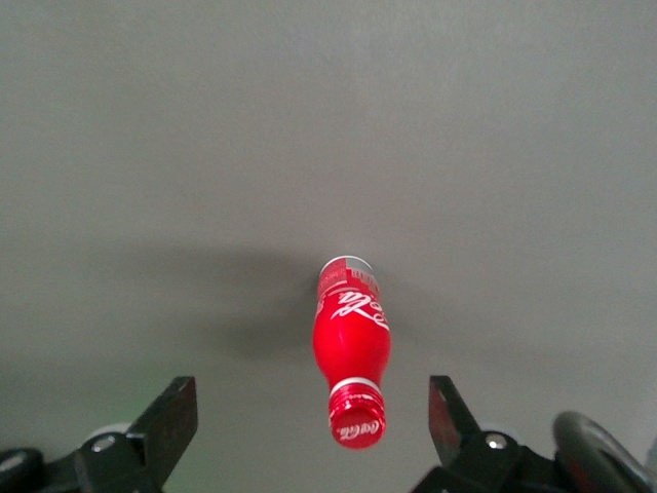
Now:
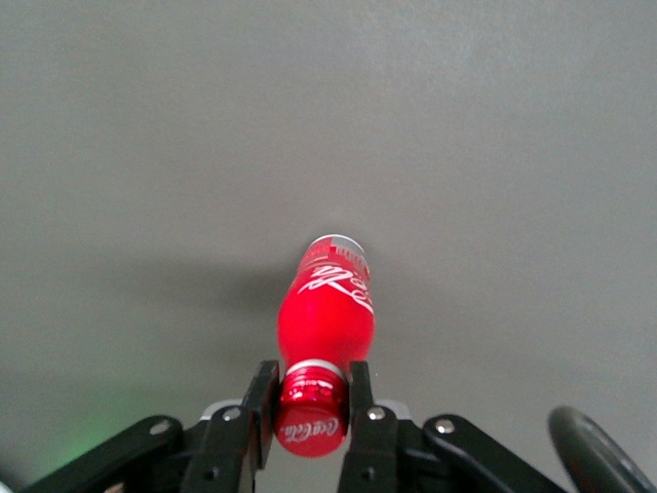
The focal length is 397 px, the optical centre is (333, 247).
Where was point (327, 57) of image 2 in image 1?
[326, 92]
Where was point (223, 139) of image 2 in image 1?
[235, 171]
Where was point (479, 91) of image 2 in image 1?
[466, 115]
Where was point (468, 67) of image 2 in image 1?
[454, 93]
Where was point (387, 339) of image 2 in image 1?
[394, 341]
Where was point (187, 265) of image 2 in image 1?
[209, 286]
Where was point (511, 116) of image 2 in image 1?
[496, 135]
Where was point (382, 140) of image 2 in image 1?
[379, 164]
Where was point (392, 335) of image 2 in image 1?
[398, 337]
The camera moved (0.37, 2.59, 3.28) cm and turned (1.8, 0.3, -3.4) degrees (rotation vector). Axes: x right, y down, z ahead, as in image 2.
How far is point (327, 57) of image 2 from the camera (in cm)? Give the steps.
Same point in image 1: (326, 92)
Lens distortion: small
Without the rotation = (326, 92) rotated by (-1.8, -0.3, 3.4) degrees = (333, 106)
Parallax in y = 106 − 57 = 49 px
Pixels from centre = 106 − 247 = -141 px
Depth = (focal length × move down − pixels from centre × move ahead) / parallax = (397 × 2.59 − (-141) × 3.28) / 49 = (1028.23 − (-462.48)) / 49 = 1490.71 / 49 = 30.4 cm
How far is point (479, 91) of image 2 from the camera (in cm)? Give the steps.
Same point in image 1: (466, 115)
Lens distortion: small
Without the rotation = (466, 115) rotated by (-1.8, -0.3, 3.4) degrees = (470, 137)
Parallax in y = 137 − 91 = 46 px
Pixels from centre = 137 − 247 = -110 px
Depth = (focal length × move down − pixels from centre × move ahead) / parallax = (397 × 2.59 − (-110) × 3.28) / 46 = (1028.23 − (-360.8)) / 46 = 1389.03 / 46 = 30.2 cm
